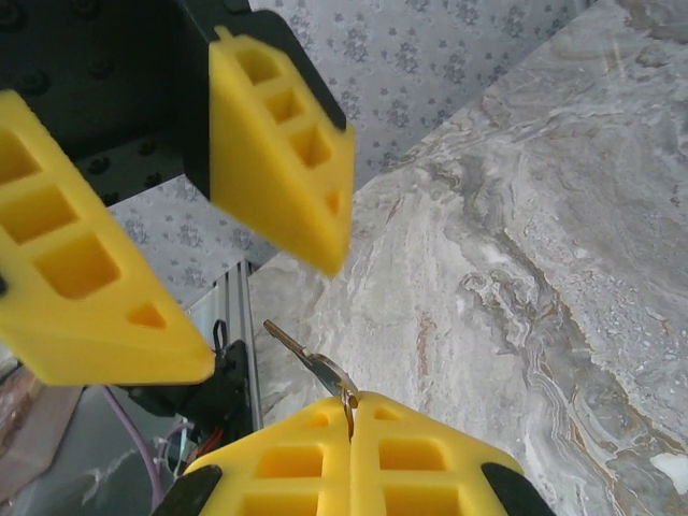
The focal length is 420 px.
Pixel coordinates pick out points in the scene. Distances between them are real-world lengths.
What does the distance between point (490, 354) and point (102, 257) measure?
33.8 centimetres

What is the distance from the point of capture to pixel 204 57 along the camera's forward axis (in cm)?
10.6

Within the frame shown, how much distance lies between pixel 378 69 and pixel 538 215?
374 millimetres

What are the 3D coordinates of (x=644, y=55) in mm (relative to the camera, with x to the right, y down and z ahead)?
(346, -235, 481)

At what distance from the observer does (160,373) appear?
7.8 cm

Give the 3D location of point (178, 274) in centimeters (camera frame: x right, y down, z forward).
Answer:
(-30.1, 2.9, 75.8)

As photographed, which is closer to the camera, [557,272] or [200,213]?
[557,272]

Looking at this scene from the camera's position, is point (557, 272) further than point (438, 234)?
No

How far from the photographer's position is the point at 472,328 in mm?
385

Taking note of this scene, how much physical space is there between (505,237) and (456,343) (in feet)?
0.419

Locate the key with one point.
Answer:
[310, 360]

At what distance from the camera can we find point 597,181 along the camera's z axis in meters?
0.407

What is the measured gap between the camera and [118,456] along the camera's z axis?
0.595 m

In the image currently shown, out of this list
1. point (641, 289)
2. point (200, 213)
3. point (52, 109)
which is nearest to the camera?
point (52, 109)

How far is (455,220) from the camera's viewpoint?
0.494m

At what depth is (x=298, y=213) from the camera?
11.0 cm

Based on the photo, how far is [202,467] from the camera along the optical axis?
64 mm

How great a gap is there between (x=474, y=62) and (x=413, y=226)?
0.348 meters
